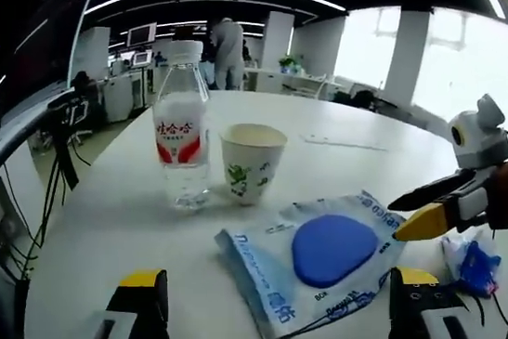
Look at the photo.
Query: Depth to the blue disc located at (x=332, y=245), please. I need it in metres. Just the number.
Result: 0.188
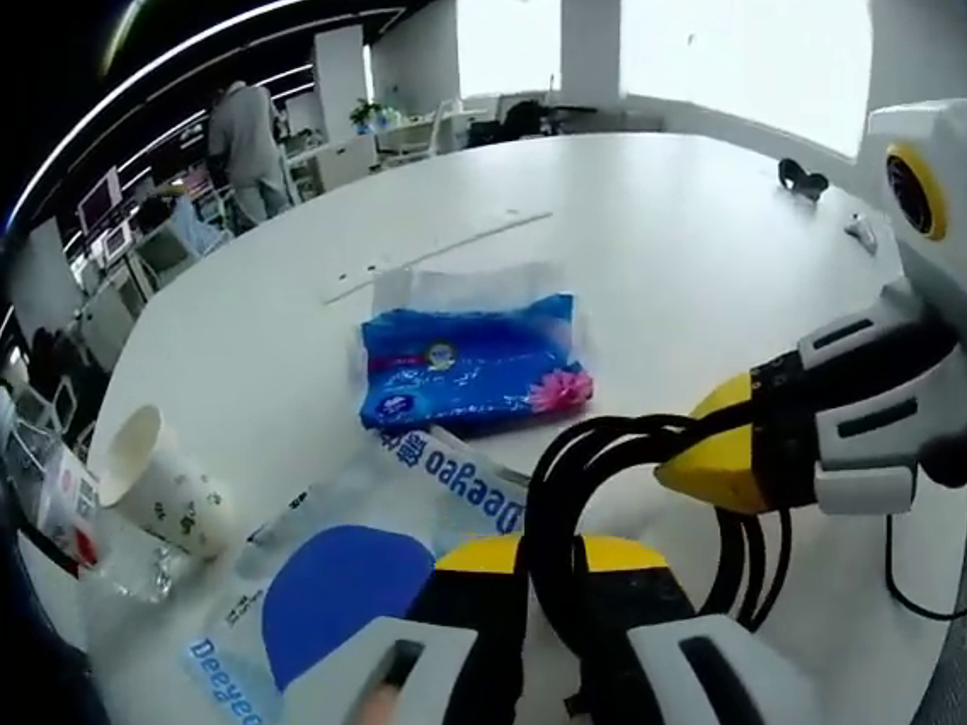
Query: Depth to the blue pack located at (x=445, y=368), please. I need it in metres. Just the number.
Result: 0.209
